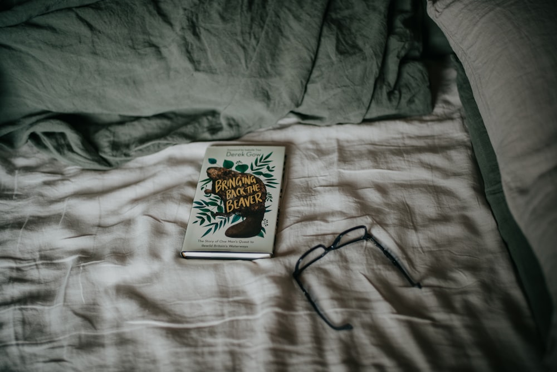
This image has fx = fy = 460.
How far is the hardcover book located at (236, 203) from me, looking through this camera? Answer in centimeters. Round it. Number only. 76
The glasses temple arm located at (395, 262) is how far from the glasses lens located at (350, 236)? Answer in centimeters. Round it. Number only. 8
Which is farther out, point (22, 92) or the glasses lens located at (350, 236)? point (22, 92)
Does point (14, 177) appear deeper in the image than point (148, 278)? Yes
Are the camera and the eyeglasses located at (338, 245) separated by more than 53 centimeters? Yes
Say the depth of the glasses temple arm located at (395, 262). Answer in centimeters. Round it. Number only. 67
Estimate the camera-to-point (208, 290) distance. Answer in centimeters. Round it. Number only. 68
